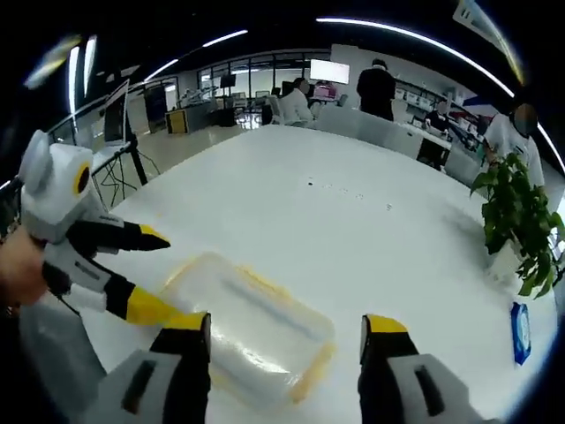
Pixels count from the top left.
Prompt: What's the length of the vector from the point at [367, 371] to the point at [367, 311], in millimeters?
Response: The distance is about 191 millimeters.

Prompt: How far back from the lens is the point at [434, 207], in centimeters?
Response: Depth: 42.6 centimeters.

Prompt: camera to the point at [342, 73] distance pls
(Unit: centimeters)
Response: I'd say 195.7 centimeters.

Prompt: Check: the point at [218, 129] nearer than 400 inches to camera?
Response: Yes

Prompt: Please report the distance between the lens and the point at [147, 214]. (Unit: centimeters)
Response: Roughly 37.7 centimeters from the viewpoint.

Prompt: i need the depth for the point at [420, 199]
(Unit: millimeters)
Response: Depth: 452 millimeters.

